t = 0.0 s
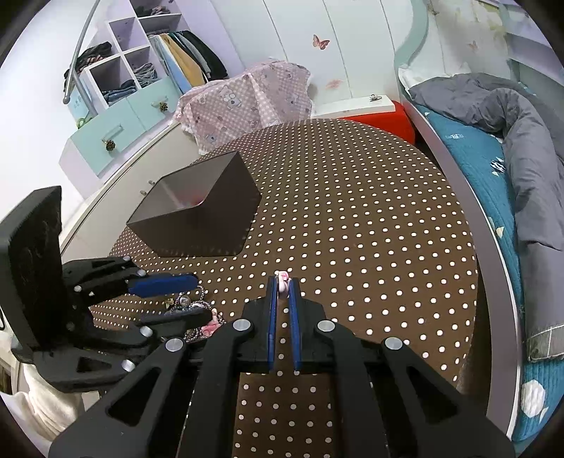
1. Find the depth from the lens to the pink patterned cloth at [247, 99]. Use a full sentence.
In camera coordinates, the pink patterned cloth at [247, 99] has a depth of 87.2 centimetres.
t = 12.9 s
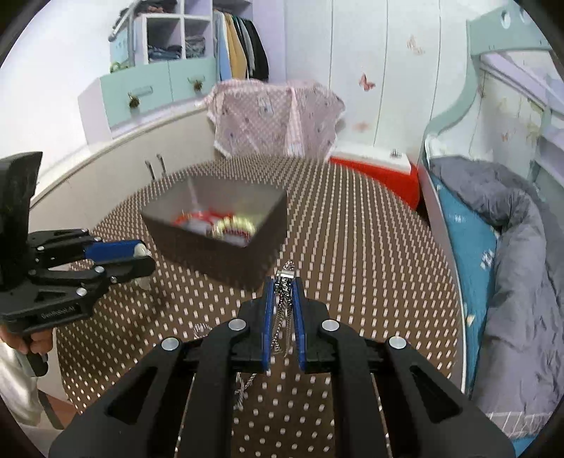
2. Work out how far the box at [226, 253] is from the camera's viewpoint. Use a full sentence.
The picture puts the box at [226, 253] at a depth of 17.9 centimetres.
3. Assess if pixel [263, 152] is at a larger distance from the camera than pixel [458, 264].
yes
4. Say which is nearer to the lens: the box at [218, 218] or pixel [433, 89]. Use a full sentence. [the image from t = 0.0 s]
From the camera's viewpoint, the closer of the box at [218, 218] and pixel [433, 89] is the box at [218, 218].
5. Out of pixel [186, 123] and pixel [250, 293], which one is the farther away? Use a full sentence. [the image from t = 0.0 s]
As for pixel [186, 123] and pixel [250, 293], the farther away is pixel [186, 123].
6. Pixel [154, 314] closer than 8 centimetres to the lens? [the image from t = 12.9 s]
no
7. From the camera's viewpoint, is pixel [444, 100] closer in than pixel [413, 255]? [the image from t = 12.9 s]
no
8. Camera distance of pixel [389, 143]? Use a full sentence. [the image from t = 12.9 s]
The estimated depth of pixel [389, 143] from the camera is 139.9 centimetres.
